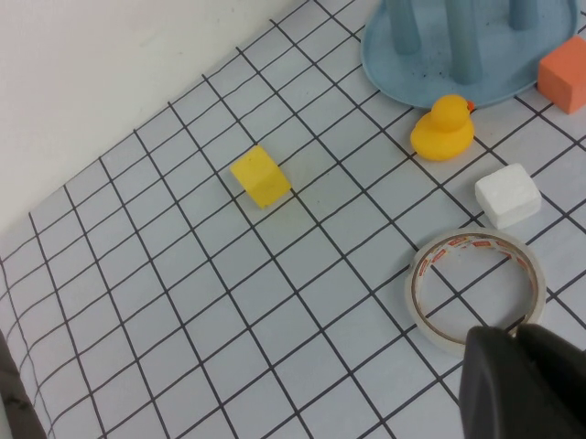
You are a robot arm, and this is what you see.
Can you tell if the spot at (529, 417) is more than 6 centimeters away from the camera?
Yes.
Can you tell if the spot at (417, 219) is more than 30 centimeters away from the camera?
Yes.
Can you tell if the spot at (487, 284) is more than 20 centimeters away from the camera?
Yes.
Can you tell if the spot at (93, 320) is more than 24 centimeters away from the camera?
Yes.
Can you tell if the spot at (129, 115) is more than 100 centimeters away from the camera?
No.
